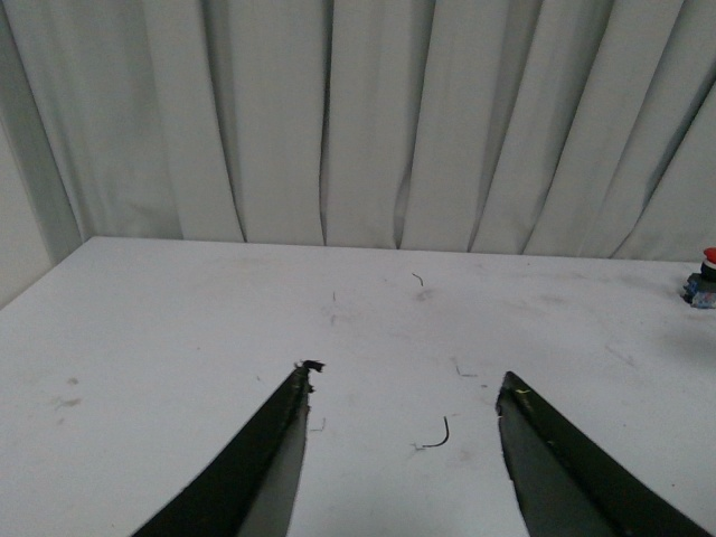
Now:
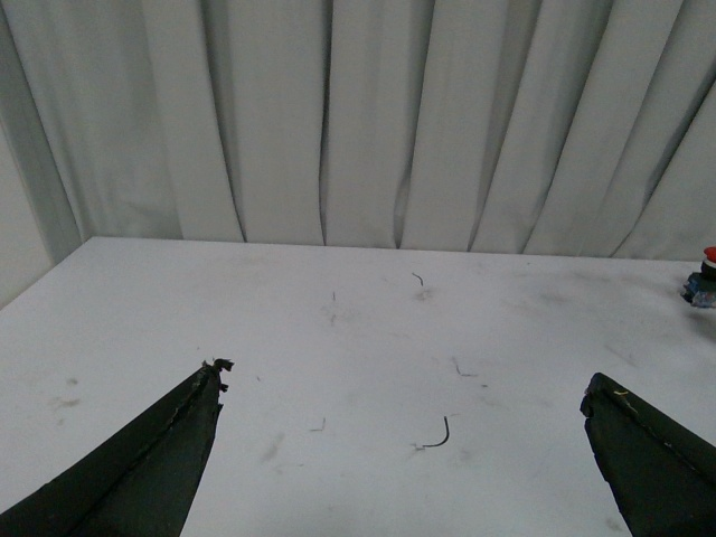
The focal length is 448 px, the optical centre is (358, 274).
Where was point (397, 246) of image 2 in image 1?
[397, 247]
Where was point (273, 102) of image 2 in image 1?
[274, 102]
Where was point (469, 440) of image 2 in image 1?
[469, 440]
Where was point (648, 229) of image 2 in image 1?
[647, 231]
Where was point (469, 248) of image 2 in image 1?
[469, 249]
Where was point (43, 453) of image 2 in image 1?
[43, 453]
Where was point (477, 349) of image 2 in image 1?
[477, 350]
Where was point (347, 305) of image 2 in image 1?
[347, 306]
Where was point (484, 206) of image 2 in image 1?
[485, 207]
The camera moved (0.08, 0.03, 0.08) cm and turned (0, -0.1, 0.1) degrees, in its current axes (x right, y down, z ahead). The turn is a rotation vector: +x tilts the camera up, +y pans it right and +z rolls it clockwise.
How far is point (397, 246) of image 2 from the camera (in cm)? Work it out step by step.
In image 1: (397, 247)
Lens distortion: small
Corrected for the turn = (397, 247) rotated by (0, 0.1, -0.1) degrees = (398, 247)
Disparity in x = 398 - 397 = 1 px, too small to triangulate
Depth ~ 68.9 cm
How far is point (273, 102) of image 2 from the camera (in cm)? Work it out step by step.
In image 1: (274, 102)
Lens distortion: small
Corrected for the turn = (274, 102) rotated by (0, 0.1, -0.1) degrees = (275, 102)
Disparity in x = 275 - 273 = 2 px, too small to triangulate
Depth ~ 55.2 cm
